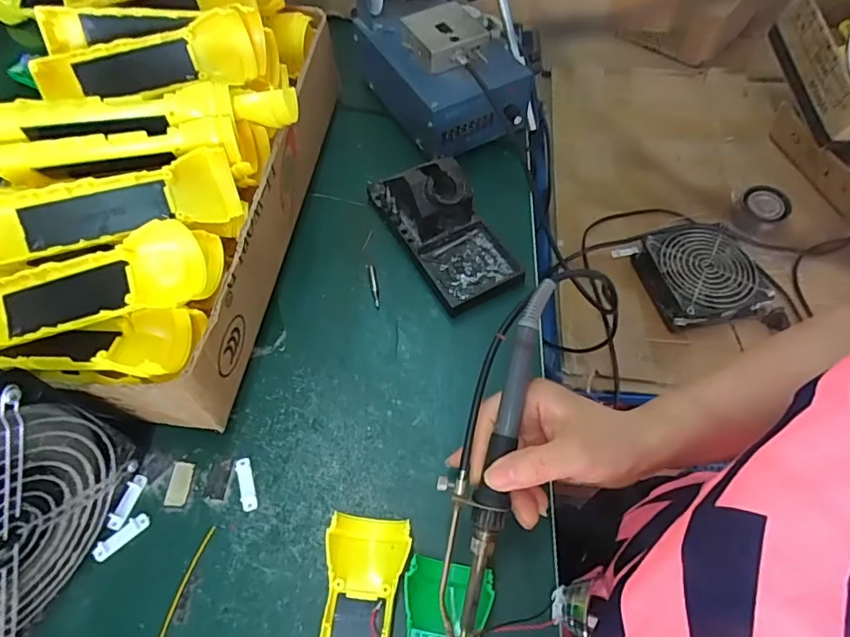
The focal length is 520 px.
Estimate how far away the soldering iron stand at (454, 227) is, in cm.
45.3
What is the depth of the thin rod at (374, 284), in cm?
45.4
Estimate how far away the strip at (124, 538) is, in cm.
35.2
